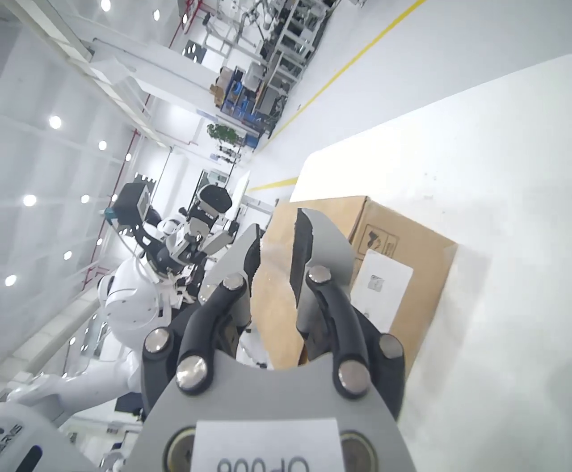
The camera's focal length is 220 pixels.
**What depth would a depth sensor at the camera report for the white label @ [384, 286], in m? Answer in a sentence.**
The white label @ [384, 286] appears at a camera distance of 0.24 meters.

**From where the camera is, is the surface at [63, 218] the more distant one compared to the surface at [410, 129]?**
yes

**How far does the surface at [277, 86] lie from the point of view of this shot, in m? Answer in a sentence.**
In camera coordinates, the surface at [277, 86] has a depth of 4.98 meters.

**Estimate the camera's range to the surface at [122, 138]. Measure in m. Answer in a sentence.**
The image puts the surface at [122, 138] at a depth of 7.20 meters.

**Quick one: depth of the surface at [292, 222], in m? Answer in a sentence.**
The z-distance from the camera to the surface at [292, 222] is 0.38 meters.

**Give me the range from the camera to the surface at [168, 116]. Measure in m. Answer in a sentence.**
The depth at the surface at [168, 116] is 7.04 meters.

**How far is the surface at [277, 86] from the white label @ [384, 286], in m? Answer in a sentence.**
In the real scene, the surface at [277, 86] and the white label @ [384, 286] are separated by 5.81 meters, point to point.

